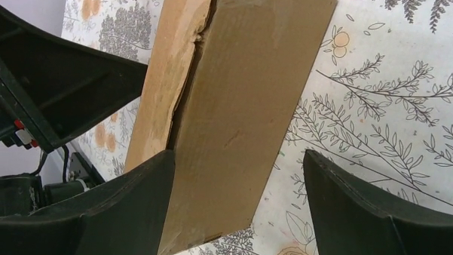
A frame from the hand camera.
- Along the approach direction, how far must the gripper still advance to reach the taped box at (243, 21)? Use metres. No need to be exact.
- 0.04 metres
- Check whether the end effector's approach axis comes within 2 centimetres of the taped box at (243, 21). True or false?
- False
